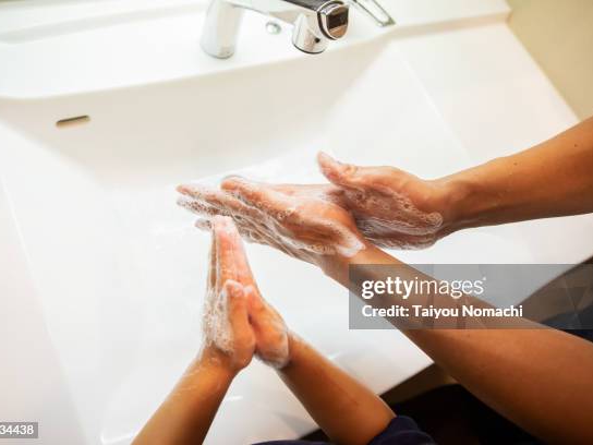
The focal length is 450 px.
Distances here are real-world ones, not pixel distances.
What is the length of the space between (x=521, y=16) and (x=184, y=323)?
30.2 inches

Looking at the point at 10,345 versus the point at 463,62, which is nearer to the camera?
the point at 10,345

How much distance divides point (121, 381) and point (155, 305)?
116mm

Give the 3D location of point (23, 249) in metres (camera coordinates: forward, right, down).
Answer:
(0.49, -0.30, 0.03)

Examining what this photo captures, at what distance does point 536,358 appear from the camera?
48 cm

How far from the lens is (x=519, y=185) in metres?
0.58

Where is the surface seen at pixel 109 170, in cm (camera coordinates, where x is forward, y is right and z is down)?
(66, -28, -8)

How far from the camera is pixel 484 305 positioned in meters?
0.55

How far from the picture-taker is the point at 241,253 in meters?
0.53

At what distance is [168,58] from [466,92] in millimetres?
467

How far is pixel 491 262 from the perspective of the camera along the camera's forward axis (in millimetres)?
616

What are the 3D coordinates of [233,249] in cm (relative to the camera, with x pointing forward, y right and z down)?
(53, -7, 3)

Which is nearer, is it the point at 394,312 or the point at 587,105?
the point at 394,312

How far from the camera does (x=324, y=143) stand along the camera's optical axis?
790 millimetres

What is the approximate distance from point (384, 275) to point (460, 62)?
42cm

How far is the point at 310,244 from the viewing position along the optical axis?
59 centimetres

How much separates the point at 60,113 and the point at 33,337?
0.94ft

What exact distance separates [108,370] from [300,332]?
241 mm

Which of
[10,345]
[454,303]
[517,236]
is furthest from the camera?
[517,236]

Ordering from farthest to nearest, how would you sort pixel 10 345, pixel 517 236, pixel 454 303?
pixel 517 236
pixel 454 303
pixel 10 345

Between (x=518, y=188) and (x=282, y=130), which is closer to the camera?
(x=518, y=188)

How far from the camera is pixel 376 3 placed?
73 cm

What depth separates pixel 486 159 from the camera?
684mm
